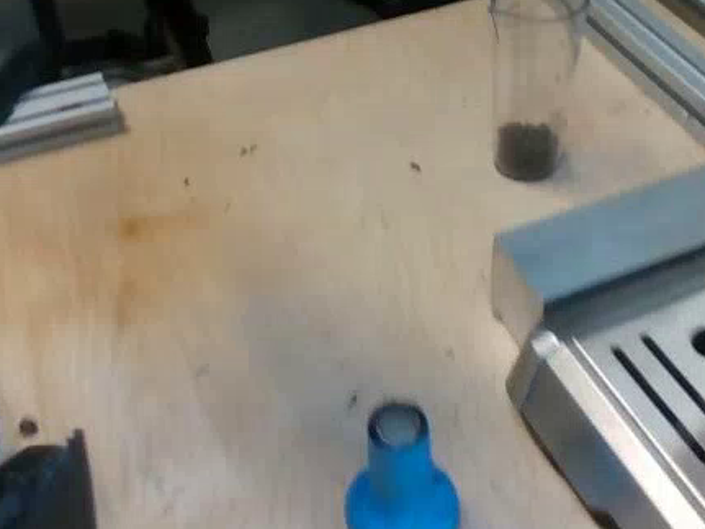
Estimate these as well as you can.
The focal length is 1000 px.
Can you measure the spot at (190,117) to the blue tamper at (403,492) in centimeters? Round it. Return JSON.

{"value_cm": 34}

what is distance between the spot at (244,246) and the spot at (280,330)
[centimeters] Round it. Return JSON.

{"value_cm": 7}

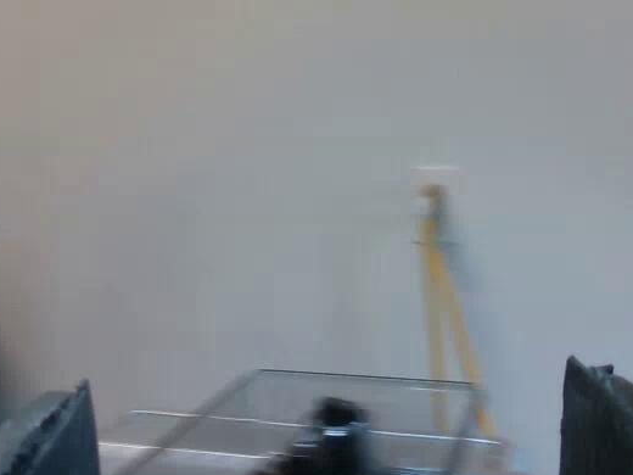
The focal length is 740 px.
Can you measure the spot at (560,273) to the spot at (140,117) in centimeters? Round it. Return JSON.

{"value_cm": 73}

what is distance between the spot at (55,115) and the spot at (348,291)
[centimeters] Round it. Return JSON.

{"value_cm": 61}

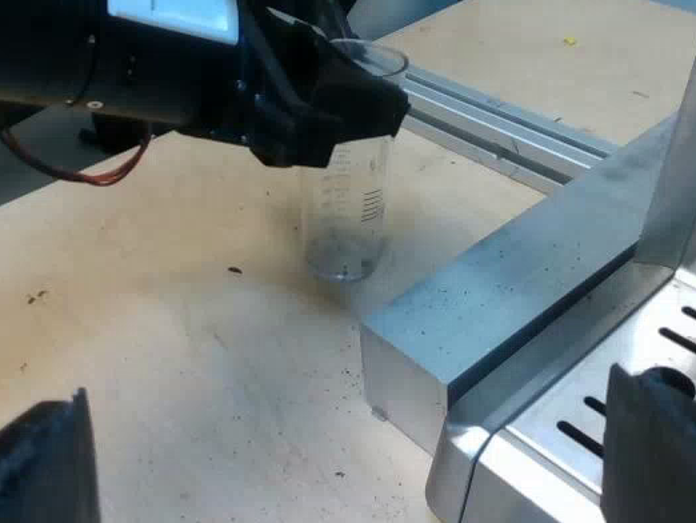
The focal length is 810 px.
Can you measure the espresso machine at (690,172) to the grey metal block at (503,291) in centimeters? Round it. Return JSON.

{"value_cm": 8}

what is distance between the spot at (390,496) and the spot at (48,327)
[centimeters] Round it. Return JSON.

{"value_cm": 20}

